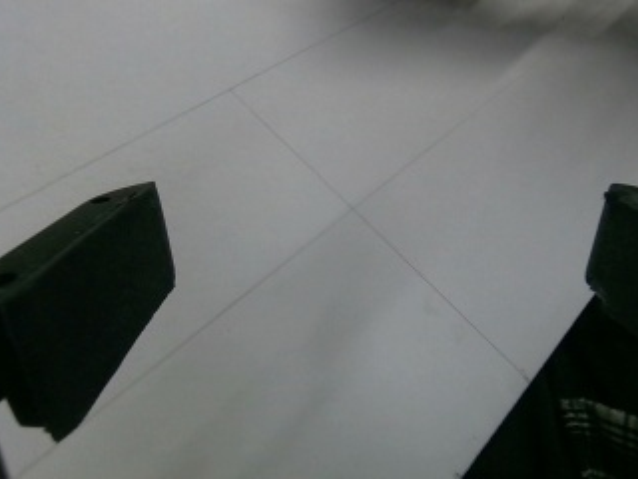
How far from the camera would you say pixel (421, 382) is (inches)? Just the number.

6.8

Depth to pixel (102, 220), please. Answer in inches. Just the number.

2.9

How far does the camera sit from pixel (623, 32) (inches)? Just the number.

11.6

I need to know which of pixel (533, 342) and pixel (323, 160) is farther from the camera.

pixel (323, 160)

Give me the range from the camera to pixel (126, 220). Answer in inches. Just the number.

3.1

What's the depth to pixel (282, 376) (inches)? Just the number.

6.6

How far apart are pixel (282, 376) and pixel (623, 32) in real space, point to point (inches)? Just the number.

13.2

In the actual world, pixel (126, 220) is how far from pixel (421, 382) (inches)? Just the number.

5.3

